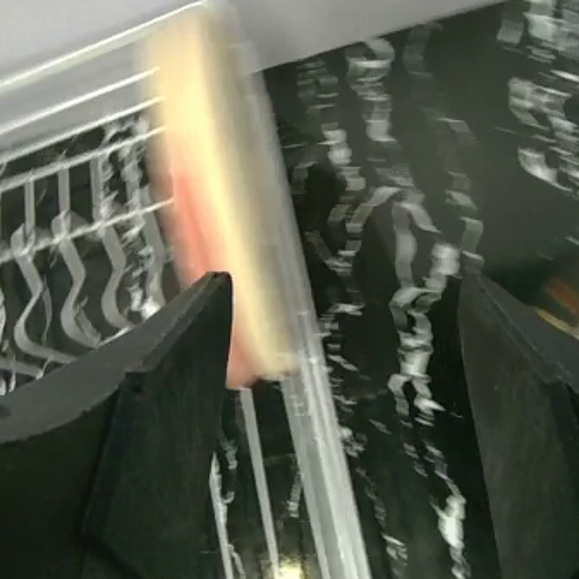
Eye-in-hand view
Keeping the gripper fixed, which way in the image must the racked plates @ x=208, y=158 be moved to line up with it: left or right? Right
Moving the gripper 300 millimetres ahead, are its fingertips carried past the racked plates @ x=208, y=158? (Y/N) Y
